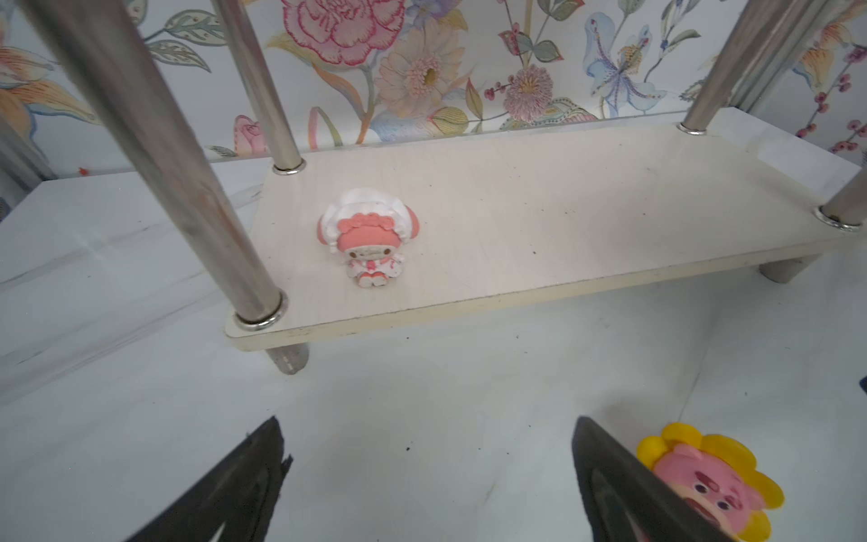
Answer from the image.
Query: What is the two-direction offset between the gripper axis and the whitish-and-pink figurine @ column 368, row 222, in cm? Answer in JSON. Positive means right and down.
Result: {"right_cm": -3.3, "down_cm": -3.1}
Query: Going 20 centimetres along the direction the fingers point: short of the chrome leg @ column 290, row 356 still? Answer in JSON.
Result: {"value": false}
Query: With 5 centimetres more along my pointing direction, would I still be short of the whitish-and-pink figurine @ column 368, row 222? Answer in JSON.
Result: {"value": true}
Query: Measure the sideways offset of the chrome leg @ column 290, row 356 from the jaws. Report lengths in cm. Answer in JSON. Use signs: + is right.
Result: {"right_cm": -10.1}
